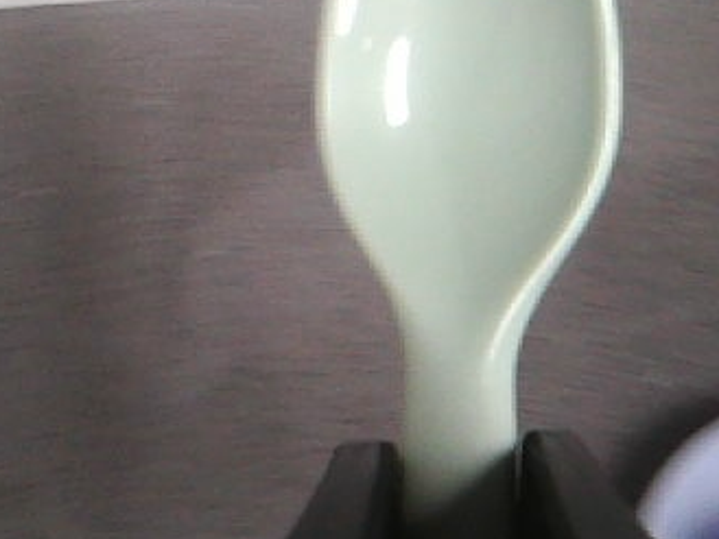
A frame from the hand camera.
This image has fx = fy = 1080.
3D dist the surface at <57, 116> to the surface at <503, 321> (m)	0.416
camera-to-surface at <503, 321> distance (m)	0.118
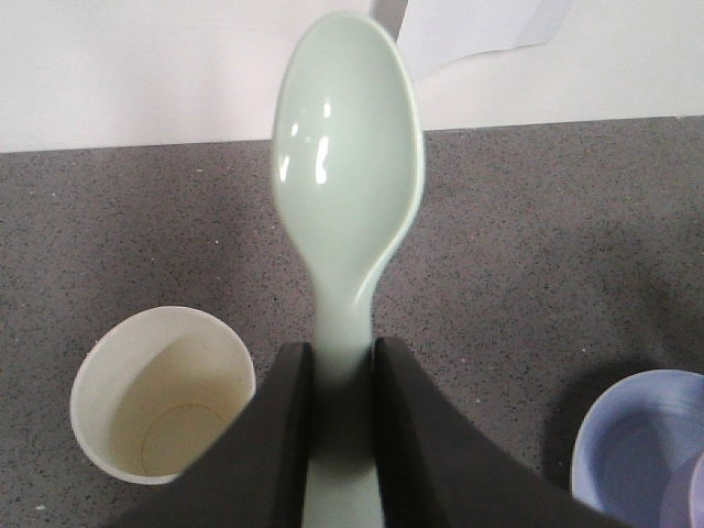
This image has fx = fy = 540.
3D dist the surface at <406, 284> to the surface at <615, 156> (m)	0.311
camera-to-surface at <18, 125> distance (m)	0.470
